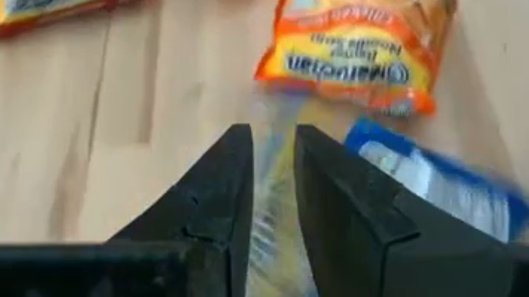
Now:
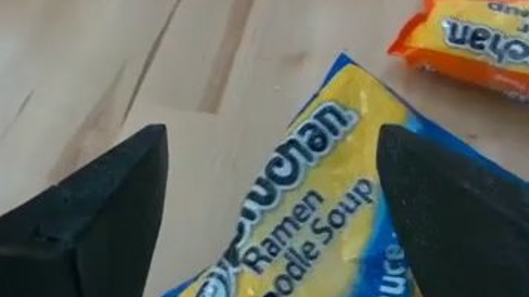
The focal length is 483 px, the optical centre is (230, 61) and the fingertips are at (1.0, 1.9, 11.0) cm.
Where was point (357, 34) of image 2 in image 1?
[233, 63]
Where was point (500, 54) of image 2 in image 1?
[318, 74]
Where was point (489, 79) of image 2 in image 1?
[315, 90]
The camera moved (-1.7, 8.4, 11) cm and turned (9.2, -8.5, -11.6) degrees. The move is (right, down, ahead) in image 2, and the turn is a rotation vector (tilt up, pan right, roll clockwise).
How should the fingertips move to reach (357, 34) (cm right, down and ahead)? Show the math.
In image 1: (233, 63)
Lens distortion: small
With the camera's turn undone = (233, 63) rotated by (-9.2, 8.5, 11.6) degrees = (297, 149)
Shift in y = 149 − 34 = 115 px
Pixels from centre = 149 − 61 = 88 px
Depth = (focal length × move down − pixels from centre × move ahead) / shift = (483 × 8.4 − 88 × 11) / 115 = (4057.2 − 968) / 115 = 3089.2 / 115 = 26.9 cm
Right of the camera = (x − centre x) × depth / focal length = (357 − 230) × 26.9 / 483 = 7.1 cm
Down from the camera = (y − centre y) × depth / focal length = (34 − 61) × 26.9 / 483 = -1.5 cm
From the fingertips = (right, down, depth) − fingertips = (7.1, -1.5, 26.9) − (1.0, 1.9, 11.0) = (6.1, -3.4, 15.9) cm
Between the fingers? no
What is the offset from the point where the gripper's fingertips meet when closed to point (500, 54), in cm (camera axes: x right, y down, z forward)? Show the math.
In image 1: (318, 74)
Lens distortion: small
With the camera's turn undone = (318, 74) rotated by (-9.2, 8.5, 11.6) degrees = (384, 181)
Shift in y = 181 − 54 = 127 px
Pixels from centre = 181 − 61 = 120 px
Depth = (focal length × move down − pixels from centre × move ahead) / shift = (483 × 8.4 − 120 × 11) / 127 = (4057.2 − 1320) / 127 = 2737.2 / 127 = 21.6 cm
Right of the camera = (x − centre x) × depth / focal length = (500 − 230) × 21.6 / 483 = 12.1 cm
Down from the camera = (y − centre y) × depth / focal length = (54 − 61) × 21.6 / 483 = -0.3 cm
From the fingertips = (right, down, depth) − fingertips = (12.1, -0.3, 21.6) − (1.0, 1.9, 11.0) = (11.1, -2.2, 10.6) cm
Between the fingers? no
